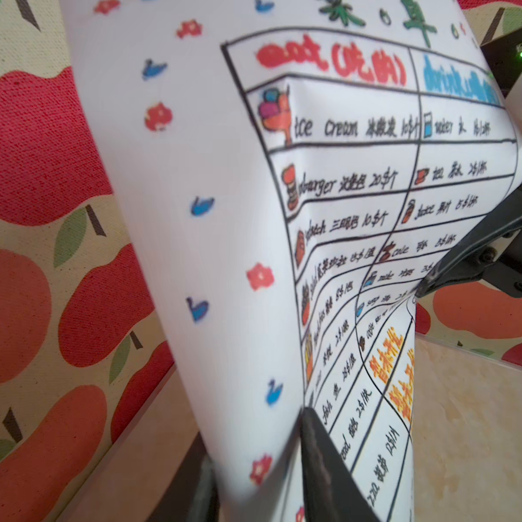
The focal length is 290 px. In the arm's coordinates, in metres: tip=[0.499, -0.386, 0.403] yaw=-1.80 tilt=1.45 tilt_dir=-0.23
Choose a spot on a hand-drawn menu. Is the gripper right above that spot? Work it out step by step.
Hand-drawn menu: pixel (303, 225)
Where the gripper would land: (263, 421)
Offset right in the picture ~ 0.011 m
Offset up in the picture ~ 0.019 m
Picture right, in the arm's axes = (cos(yaw), sin(yaw)) = (cos(-1.80), sin(-1.80)) = (-0.227, -0.974)
Picture up, in the arm's axes = (-sin(yaw), cos(yaw)) = (0.974, -0.227)
Move = offset right * picture right + offset up * picture up = 0.011 * (-0.227, -0.974) + 0.019 * (0.974, -0.227) = (0.016, -0.015) m
Target = tip + move = (0.499, -0.386) + (0.016, -0.015) = (0.515, -0.401) m
Distance to move = sqrt(0.016**2 + (-0.015)**2) = 0.022 m
Lined up (within 0.02 m)? 0.022 >= 0.02, so no
